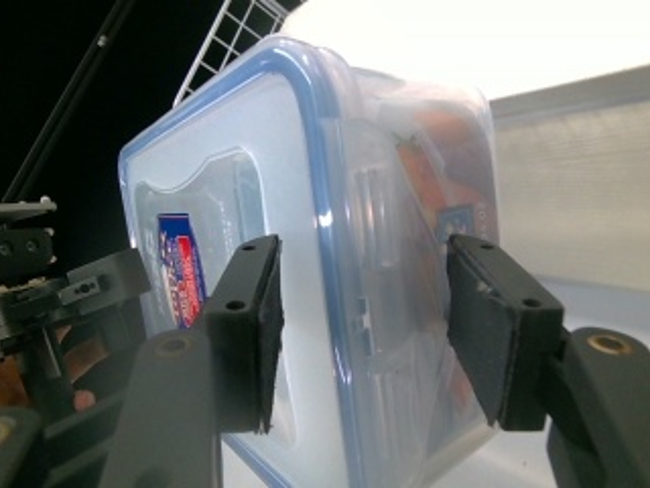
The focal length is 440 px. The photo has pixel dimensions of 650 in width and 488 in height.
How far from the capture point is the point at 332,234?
85mm

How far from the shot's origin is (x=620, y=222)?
0.912ft

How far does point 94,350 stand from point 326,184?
0.232 m

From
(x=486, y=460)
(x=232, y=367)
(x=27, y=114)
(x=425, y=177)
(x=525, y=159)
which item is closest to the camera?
(x=232, y=367)

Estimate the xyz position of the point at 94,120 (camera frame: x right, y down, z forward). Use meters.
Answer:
(-0.616, -0.329, 1.173)

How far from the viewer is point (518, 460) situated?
0.278 meters

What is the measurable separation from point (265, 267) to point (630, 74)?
34.6 centimetres

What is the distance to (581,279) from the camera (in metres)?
0.282

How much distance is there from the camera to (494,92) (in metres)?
0.406

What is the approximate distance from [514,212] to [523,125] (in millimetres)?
82

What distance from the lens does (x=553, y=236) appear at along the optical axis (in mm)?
311

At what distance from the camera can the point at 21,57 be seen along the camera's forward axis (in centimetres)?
108.9

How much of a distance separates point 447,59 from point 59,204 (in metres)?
1.038

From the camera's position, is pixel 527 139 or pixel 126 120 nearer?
pixel 527 139

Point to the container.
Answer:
(230, 173)

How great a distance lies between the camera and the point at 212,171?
6.88 inches

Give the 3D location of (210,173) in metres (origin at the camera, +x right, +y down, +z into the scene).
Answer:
(-0.046, -0.028, 0.176)

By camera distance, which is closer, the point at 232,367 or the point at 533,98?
the point at 232,367
